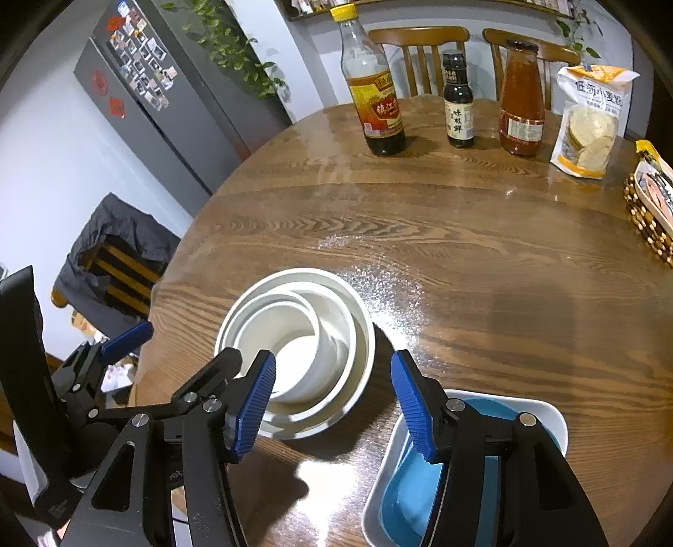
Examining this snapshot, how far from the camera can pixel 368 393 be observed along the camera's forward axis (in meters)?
0.212

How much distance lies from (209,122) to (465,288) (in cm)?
121.6

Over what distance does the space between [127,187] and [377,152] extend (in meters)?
1.777

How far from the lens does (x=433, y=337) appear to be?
0.217 metres

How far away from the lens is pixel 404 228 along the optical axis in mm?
286

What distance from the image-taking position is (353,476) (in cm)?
17.8

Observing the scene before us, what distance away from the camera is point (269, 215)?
378 mm

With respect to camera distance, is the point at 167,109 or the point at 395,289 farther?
the point at 167,109

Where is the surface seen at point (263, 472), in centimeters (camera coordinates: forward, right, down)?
(19.9, -6.9, 17.9)

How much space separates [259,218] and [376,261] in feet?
0.689

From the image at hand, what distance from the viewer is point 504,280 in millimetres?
217

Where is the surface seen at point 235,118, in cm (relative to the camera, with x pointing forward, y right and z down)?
(97.7, -46.8, -80.4)

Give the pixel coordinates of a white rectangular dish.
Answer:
[547,416]

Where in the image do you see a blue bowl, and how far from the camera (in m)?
(412, 492), 0.144 m

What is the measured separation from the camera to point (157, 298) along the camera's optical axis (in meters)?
0.385

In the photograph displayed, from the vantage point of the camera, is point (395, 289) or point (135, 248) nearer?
point (395, 289)

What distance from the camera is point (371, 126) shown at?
31.9 centimetres

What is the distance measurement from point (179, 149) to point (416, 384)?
60.32 inches

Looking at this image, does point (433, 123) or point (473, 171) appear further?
point (433, 123)
